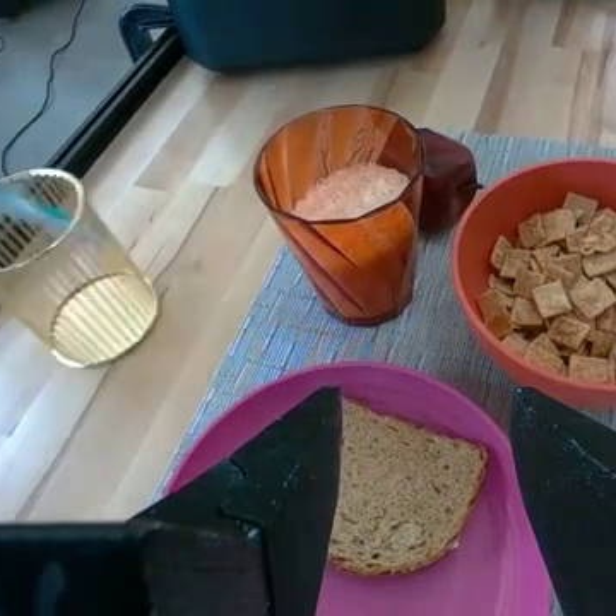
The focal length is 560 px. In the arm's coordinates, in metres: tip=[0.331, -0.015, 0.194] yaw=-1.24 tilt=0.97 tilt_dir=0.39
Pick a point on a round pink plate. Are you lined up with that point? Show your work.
Round pink plate: pixel (486, 580)
Where the gripper would land if it went straight down: (433, 586)
Offset right in the image ≈ 0.025 m
Offset up in the image ≈ 0.002 m
Image right, in the arm's axes = (cos(yaw), sin(yaw)) = (cos(-1.24), sin(-1.24)) = (0.325, -0.946)
Image up, in the arm's axes = (-sin(yaw), cos(yaw)) = (0.946, 0.325)
Move = offset right · image right + offset up · image up = 0.025 · (0.325, -0.946) + 0.002 · (0.946, 0.325) = (0.010, -0.023) m
Goal = tip + move = (0.331, -0.015) + (0.010, -0.023) = (0.341, -0.038) m
Length of the move = √(0.010² + (-0.023)²) = 0.025 m
Lined up (within 0.02 m)? 0.025 ≥ 0.02, so no
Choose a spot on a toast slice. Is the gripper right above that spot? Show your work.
Toast slice: pixel (411, 469)
Where the gripper would land if it went straight down: (433, 586)
Offset right in the image ≈ -0.009 m
Offset up in the image ≈ 0.052 m
Image right, in the arm's axes = (cos(yaw), sin(yaw)) = (cos(-1.24), sin(-1.24)) = (0.325, -0.946)
Image up, in the arm's axes = (-sin(yaw), cos(yaw)) = (0.946, 0.325)
Move = offset right · image right + offset up · image up = -0.009 · (0.325, -0.946) + 0.052 · (0.946, 0.325) = (0.046, 0.025) m
Goal = tip + move = (0.331, -0.015) + (0.046, 0.025) = (0.377, 0.010) m
Length of the move = √(0.046² + 0.025²) = 0.052 m
Lined up (within 0.02 m)? 0.052 ≥ 0.02, so no
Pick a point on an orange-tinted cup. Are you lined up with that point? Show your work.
Orange-tinted cup: pixel (355, 250)
Where the gripper would land if it went straight down: (433, 586)
Offset right in the image ≈ -0.032 m
Offset up in the image ≈ 0.142 m
Image right, in the arm's axes = (cos(yaw), sin(yaw)) = (cos(-1.24), sin(-1.24)) = (0.325, -0.946)
Image up, in the arm's axes = (-sin(yaw), cos(yaw)) = (0.946, 0.325)
Move = offset right · image right + offset up · image up = -0.032 · (0.325, -0.946) + 0.142 · (0.946, 0.325) = (0.124, 0.076) m
Goal = tip + move = (0.331, -0.015) + (0.124, 0.076) = (0.455, 0.061) m
Length of the move = √(0.124² + 0.076²) = 0.145 m
Lined up (within 0.02 m)? 0.145 ≥ 0.02, so no
